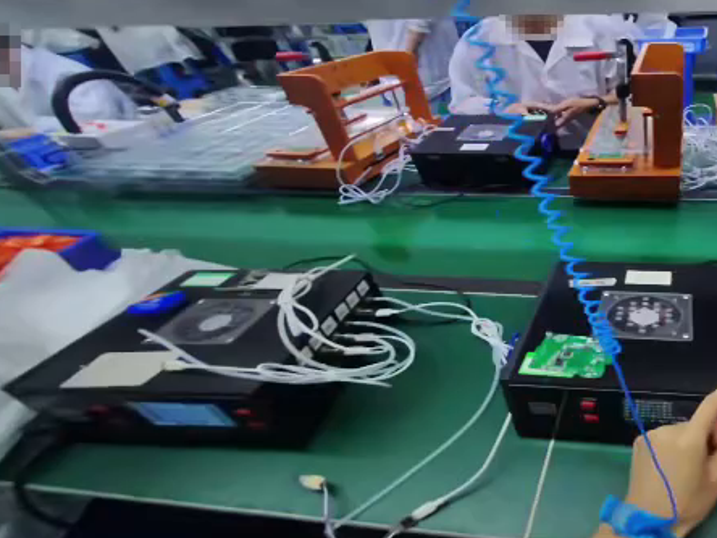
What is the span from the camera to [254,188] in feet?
4.287

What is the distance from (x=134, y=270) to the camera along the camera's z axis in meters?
0.879

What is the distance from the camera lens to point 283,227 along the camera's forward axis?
4.523 ft

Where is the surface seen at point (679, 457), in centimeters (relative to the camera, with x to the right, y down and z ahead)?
(21.6, 18.5, 31.8)

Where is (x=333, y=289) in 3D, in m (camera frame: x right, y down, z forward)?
(-0.022, 0.032, 0.675)

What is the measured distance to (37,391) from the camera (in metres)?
0.712

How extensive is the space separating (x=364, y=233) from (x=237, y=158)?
325mm

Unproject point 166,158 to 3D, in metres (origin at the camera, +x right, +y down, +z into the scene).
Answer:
(-0.381, -0.330, 1.429)

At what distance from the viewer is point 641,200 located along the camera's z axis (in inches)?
32.11

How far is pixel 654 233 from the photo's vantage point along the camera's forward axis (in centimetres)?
89.3

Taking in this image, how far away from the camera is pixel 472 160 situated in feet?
3.189

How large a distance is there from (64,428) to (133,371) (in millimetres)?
160

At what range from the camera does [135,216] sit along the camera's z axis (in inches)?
63.46

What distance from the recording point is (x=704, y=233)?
2.695 ft
